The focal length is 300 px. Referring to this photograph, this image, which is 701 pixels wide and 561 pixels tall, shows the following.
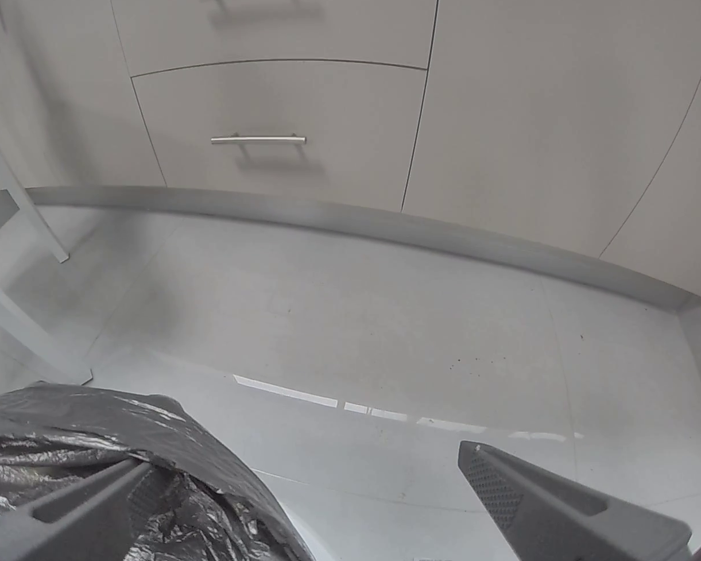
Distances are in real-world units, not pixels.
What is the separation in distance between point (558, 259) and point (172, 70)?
30.41 inches

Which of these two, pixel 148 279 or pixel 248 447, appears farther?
pixel 148 279

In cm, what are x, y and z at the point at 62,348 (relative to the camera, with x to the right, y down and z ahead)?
(-41.8, 9.5, 30.8)

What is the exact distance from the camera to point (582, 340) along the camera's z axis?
490 millimetres

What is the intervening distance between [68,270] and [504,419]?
902mm

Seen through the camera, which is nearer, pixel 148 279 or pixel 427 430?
pixel 427 430

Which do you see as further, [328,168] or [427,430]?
[328,168]

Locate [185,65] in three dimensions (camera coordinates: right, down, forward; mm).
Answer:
(-232, -324, 346)

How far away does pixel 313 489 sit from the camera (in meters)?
0.308

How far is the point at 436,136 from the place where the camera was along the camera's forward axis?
38.9 cm

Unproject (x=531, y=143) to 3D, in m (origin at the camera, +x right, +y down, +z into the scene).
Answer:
(0.252, -0.188, 0.365)

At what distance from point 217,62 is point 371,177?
28.4 cm

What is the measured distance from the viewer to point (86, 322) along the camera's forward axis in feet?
1.384

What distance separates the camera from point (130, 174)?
50.4 cm

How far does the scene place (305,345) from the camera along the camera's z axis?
1.448ft

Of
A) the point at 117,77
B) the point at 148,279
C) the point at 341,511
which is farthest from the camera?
the point at 148,279

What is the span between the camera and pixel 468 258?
1.988 ft

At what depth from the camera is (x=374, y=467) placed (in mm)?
334

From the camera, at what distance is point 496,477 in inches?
2.81

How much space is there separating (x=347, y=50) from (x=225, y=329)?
1.428ft

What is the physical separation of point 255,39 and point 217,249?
15.32 inches

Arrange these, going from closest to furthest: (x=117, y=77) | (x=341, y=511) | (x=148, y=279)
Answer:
(x=341, y=511), (x=117, y=77), (x=148, y=279)

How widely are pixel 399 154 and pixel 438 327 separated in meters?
0.276
